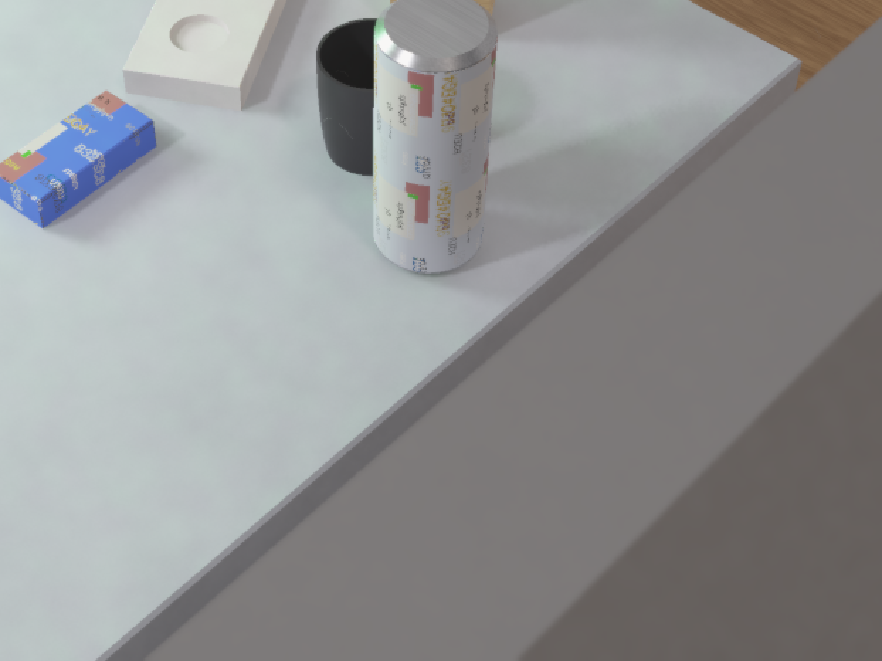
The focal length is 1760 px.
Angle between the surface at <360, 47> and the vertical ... 1°
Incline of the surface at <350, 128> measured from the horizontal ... 88°
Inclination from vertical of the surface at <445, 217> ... 0°
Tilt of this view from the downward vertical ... 41°
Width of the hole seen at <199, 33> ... 0.032 metres
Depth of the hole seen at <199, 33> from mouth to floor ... 0.005 metres
